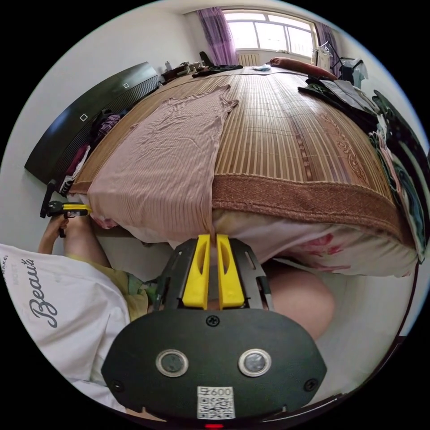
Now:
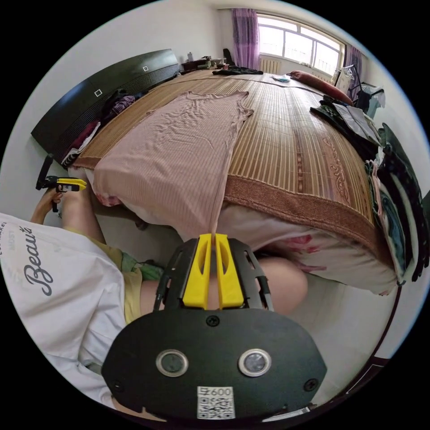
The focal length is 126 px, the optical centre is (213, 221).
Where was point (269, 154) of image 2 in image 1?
[263, 142]
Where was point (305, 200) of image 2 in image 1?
[318, 190]
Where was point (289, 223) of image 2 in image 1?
[303, 224]
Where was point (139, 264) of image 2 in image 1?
[144, 286]
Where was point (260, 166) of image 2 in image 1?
[255, 157]
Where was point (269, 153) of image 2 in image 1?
[263, 141]
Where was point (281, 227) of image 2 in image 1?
[295, 230]
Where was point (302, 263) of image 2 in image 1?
[323, 265]
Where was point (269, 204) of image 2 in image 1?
[274, 203]
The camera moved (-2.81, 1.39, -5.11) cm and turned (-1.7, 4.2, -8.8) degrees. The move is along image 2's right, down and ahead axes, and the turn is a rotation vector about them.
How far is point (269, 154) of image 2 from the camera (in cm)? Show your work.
Same point in image 1: (263, 142)
Lens distortion: too large to triangulate
Depth by eye ≈ 29.0 cm
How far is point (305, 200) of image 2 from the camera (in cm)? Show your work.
Same point in image 1: (318, 190)
Lens distortion: too large to triangulate
Depth by eye ≈ 22.2 cm
